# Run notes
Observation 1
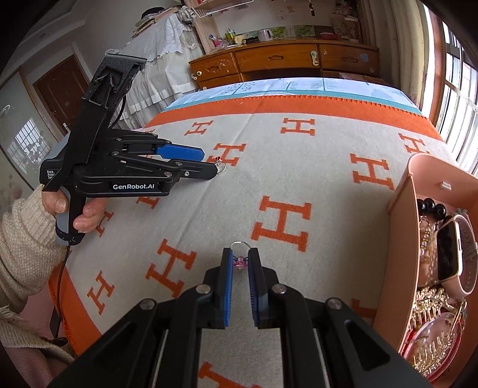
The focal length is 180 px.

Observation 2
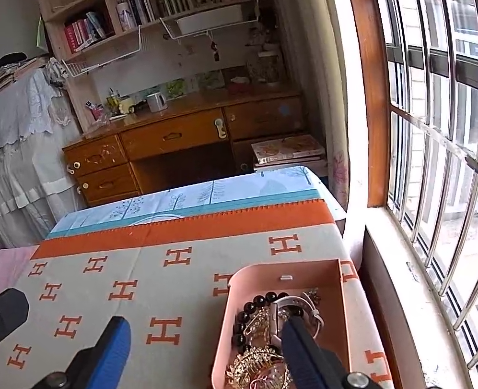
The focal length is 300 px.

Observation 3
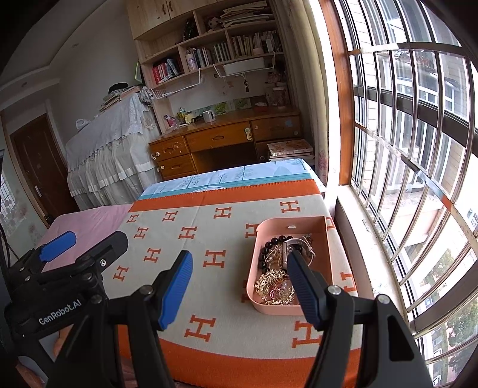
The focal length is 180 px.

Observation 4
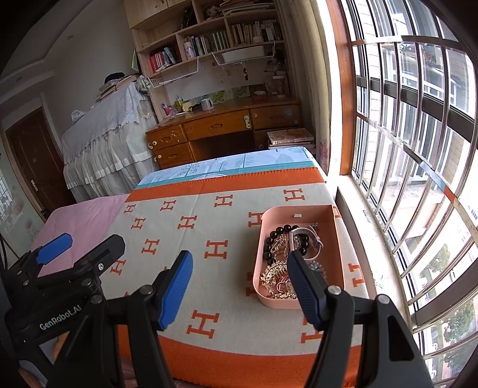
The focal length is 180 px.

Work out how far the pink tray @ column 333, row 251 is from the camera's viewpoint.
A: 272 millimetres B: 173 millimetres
A
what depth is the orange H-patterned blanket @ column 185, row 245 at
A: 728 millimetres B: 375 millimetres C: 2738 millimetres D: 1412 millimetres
B
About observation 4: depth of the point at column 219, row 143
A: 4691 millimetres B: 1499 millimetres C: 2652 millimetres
B
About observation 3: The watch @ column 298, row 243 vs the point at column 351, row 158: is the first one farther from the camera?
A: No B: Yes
A
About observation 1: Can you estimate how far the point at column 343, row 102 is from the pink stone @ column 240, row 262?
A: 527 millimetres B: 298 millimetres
B
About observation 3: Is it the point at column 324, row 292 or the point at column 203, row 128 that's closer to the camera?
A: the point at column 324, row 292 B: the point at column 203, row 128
A
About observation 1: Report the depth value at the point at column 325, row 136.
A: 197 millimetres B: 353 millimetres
A
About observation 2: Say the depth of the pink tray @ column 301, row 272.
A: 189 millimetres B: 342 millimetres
B
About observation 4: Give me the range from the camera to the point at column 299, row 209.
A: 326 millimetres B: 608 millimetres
A
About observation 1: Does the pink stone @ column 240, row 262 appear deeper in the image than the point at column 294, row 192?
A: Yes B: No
B
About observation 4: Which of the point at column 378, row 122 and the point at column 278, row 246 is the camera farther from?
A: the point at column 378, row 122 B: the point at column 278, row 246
A
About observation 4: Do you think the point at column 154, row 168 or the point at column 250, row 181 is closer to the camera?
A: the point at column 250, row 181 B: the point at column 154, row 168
A
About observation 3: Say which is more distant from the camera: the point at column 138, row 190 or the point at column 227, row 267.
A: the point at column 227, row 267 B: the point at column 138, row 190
B
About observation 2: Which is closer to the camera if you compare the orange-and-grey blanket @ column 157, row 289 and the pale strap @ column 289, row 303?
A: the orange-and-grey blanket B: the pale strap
B
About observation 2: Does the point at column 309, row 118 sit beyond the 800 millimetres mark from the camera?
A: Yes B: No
A
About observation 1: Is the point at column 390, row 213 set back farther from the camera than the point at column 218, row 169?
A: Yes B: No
B
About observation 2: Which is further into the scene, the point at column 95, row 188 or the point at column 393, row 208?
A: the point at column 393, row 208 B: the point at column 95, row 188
B
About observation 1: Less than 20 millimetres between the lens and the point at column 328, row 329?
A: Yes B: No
B
